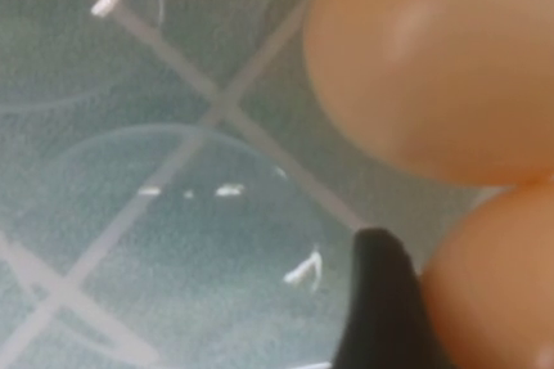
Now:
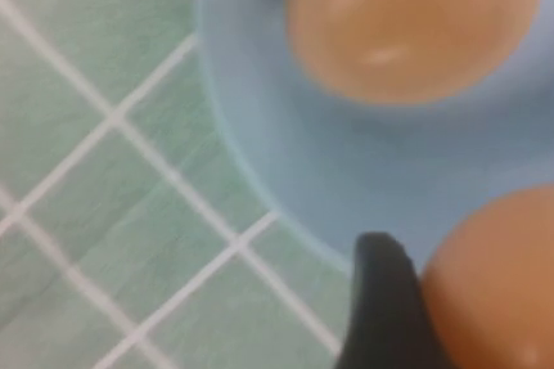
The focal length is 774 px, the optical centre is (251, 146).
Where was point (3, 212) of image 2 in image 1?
out of view
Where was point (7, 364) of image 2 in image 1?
out of view
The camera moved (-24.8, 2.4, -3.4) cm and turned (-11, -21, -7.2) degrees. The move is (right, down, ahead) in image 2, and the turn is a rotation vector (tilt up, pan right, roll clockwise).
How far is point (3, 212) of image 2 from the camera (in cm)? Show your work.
In image 1: out of view, so can't triangulate
Estimated depth ≈ 22.3 cm
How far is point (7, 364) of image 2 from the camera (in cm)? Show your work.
In image 1: out of view, so can't triangulate
Estimated depth ≈ 23.3 cm
